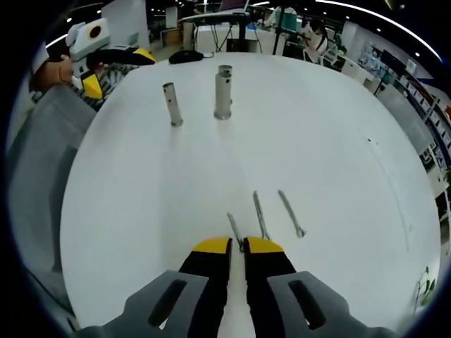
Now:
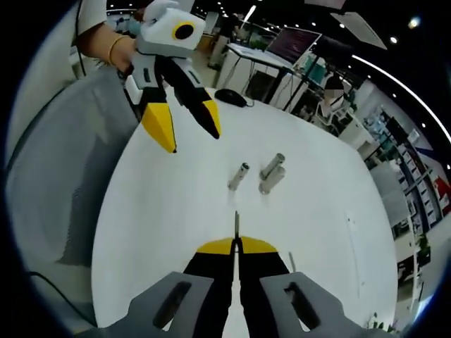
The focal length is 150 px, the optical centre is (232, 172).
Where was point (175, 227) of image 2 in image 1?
[113, 186]
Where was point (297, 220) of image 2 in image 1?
[287, 141]
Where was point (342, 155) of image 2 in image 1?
[339, 81]
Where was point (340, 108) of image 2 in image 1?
[327, 50]
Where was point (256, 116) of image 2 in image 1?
[217, 62]
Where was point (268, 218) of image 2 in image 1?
[235, 145]
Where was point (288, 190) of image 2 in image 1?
[265, 110]
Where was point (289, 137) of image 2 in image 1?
[261, 68]
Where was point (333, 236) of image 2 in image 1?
[355, 160]
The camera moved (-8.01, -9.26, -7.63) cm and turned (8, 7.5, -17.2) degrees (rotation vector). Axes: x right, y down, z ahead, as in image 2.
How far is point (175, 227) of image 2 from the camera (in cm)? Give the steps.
Same point in image 1: (113, 186)
Lens distortion: too large to triangulate
Depth ≈ 19.5 cm
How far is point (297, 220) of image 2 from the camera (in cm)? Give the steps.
Same point in image 1: (287, 141)
Lens distortion: too large to triangulate
Depth ≈ 27.5 cm
